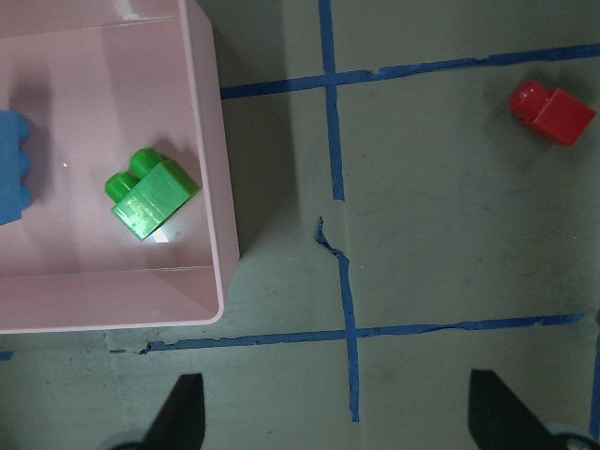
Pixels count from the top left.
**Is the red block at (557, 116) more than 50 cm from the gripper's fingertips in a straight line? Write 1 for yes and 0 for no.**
0

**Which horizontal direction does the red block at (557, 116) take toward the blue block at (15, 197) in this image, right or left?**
left

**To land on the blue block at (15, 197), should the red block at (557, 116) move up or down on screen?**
down

